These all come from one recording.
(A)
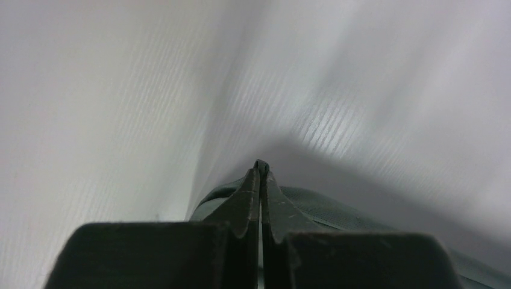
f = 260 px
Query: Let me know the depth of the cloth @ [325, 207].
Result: 23.6 cm
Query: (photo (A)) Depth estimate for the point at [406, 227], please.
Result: 26.1 cm
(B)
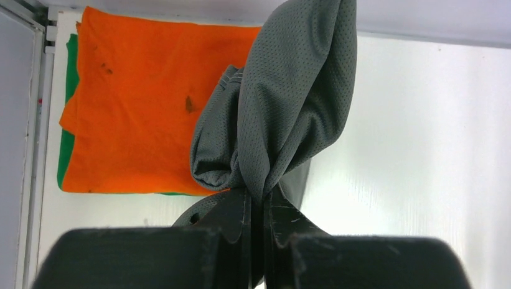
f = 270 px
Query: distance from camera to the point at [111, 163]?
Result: 31.8 cm
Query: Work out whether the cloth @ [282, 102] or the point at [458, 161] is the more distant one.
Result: the point at [458, 161]
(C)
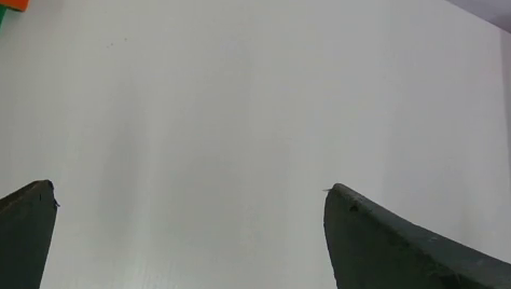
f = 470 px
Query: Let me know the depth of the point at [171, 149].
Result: 39.0 cm
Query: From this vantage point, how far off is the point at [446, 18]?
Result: 64.7 cm
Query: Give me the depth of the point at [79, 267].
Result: 33.1 cm
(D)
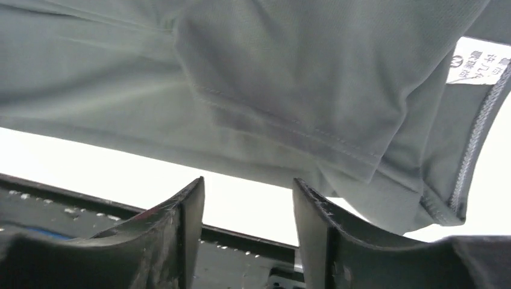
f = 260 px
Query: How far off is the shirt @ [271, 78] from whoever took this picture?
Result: 17.6 cm
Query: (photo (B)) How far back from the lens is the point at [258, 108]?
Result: 10.5 cm
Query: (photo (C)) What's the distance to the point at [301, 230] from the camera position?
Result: 45.0 cm
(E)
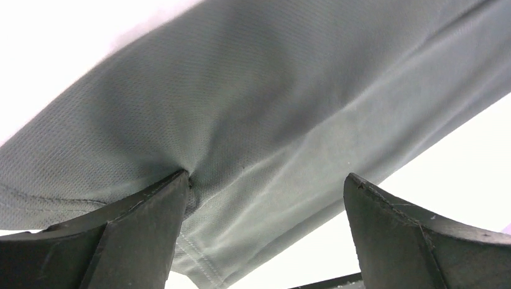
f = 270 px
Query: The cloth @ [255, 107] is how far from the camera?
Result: 14.0 cm
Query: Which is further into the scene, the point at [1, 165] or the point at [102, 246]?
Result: the point at [1, 165]
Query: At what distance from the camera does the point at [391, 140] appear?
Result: 20.4 cm
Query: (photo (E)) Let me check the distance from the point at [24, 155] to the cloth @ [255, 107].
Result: 10.2 cm
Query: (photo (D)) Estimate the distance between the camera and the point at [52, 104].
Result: 23.5 cm
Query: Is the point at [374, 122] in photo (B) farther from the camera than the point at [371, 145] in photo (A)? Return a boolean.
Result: true
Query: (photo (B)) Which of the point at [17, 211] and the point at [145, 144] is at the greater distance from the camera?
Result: the point at [17, 211]
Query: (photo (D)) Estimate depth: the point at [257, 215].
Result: 24.1 cm
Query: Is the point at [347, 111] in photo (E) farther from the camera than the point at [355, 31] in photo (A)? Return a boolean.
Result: false
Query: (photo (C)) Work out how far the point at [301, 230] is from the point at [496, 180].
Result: 31.9 cm
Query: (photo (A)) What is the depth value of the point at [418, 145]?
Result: 23.0 cm
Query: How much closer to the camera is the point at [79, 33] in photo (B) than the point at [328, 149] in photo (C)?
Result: 16.4 cm
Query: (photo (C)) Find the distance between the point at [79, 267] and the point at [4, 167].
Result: 9.2 cm
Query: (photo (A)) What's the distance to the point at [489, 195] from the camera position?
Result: 25.5 cm
